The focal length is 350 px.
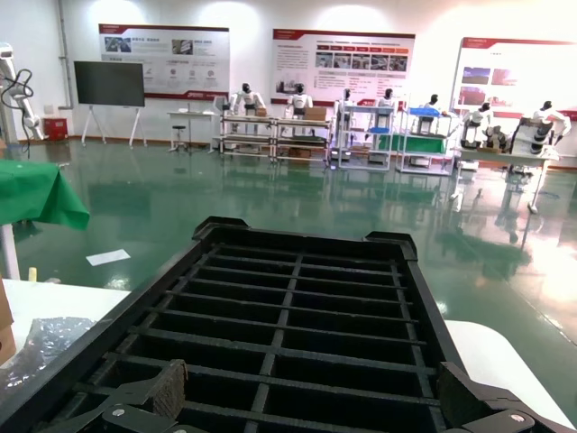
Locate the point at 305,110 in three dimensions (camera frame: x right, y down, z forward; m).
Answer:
(0.280, -2.053, 6.694)

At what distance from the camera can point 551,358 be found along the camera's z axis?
172.3 centimetres

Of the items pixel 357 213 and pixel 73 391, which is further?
pixel 357 213

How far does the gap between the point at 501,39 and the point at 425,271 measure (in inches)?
223.36

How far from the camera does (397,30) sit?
21.055 ft

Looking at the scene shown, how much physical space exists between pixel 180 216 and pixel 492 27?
6.327m

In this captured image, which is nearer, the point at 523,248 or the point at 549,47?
the point at 523,248

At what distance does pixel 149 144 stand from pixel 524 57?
748.0cm

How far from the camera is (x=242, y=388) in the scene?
0.309 meters

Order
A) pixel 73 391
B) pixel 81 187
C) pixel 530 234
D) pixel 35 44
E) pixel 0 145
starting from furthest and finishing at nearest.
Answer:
pixel 35 44, pixel 0 145, pixel 81 187, pixel 530 234, pixel 73 391

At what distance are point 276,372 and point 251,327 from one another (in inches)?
2.38

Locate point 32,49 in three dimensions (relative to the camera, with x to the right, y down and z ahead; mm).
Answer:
(-5120, -3375, 6945)

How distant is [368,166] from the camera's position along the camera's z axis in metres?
6.734

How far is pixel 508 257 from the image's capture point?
3033 mm

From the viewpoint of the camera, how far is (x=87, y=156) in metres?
6.376

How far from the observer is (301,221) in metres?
3.621

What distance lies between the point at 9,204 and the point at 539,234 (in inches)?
176.17

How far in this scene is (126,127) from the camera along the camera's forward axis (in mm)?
7724

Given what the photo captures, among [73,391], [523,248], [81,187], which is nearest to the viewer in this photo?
[73,391]

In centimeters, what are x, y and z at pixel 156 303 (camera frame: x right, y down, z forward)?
(-15.7, 9.9, 41.2)

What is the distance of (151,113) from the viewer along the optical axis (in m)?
7.572

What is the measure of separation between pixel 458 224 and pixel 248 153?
14.276ft
